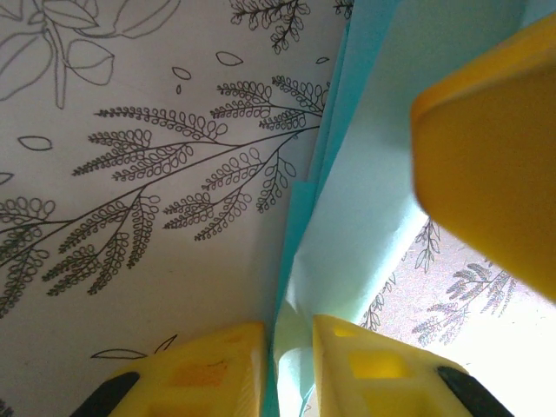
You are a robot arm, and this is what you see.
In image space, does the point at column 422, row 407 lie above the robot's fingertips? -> No.
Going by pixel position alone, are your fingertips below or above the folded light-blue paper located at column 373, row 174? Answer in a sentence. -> In the 2D image, the fingertips are below the folded light-blue paper located at column 373, row 174.
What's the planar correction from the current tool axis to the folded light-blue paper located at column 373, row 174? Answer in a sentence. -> Go 2.1 cm right and 4.4 cm up.
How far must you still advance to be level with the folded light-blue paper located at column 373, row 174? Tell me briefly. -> 0.8 cm ahead.
